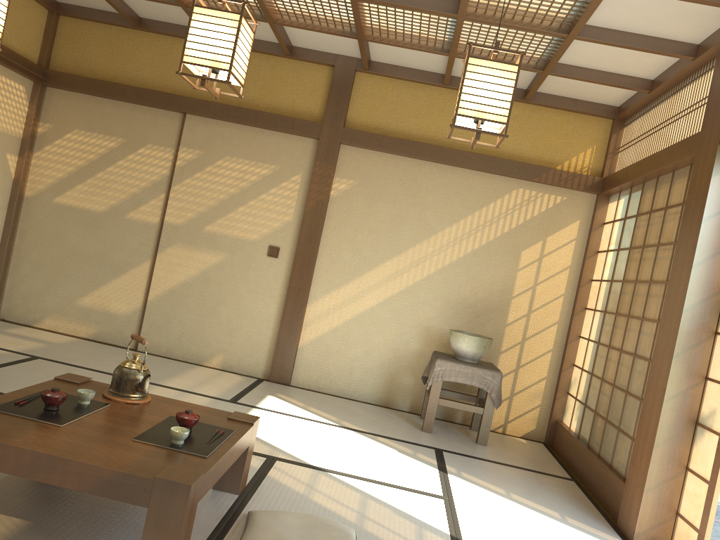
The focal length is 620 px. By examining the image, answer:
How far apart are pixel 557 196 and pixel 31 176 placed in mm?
4852

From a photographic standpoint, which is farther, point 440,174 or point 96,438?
point 440,174

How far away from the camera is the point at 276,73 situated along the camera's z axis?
568 centimetres

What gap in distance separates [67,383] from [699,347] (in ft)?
10.7

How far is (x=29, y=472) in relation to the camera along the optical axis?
6.93ft

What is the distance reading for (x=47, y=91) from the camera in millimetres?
5864

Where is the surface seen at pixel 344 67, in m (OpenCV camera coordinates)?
(-0.13, -1.80, 5.57)

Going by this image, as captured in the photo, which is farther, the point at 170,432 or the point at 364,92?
the point at 364,92

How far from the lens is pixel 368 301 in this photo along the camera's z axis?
5609mm

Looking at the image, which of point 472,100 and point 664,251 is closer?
point 472,100

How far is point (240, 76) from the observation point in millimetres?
2752

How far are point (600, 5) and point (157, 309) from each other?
4.33 meters

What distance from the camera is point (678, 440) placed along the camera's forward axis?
3372 mm

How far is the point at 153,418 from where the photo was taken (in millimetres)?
2731

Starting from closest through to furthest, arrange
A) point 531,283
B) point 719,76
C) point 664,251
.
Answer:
1. point 719,76
2. point 664,251
3. point 531,283

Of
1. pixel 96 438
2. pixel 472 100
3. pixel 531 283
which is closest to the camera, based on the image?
pixel 96 438

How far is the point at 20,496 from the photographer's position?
2.49 meters

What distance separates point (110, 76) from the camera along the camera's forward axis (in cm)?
579

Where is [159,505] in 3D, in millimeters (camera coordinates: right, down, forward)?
(-669, 787, 2080)

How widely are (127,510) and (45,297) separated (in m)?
3.92

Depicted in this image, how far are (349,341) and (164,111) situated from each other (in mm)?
2729

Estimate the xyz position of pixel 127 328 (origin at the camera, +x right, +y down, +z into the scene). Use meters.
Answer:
(-2.16, 0.54, 5.79)

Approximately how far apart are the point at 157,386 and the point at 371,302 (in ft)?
6.48
